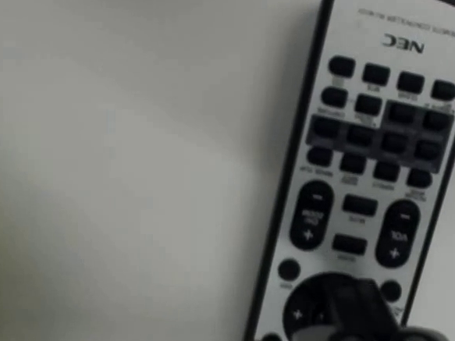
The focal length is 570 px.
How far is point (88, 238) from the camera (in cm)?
19.8
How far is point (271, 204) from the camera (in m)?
0.197
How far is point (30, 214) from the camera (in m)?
0.195
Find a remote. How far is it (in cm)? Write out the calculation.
Location: (401, 37)
Edge pixels: (287, 153), (444, 189)
Size in pixels = sqrt((444 - 287)^2 + (189 - 153)^2) = 161 px
Real size: about 5.0 cm
Distance = focal length * real size / size in pixels = 570 * 5.0 / 161 = 17.7 cm
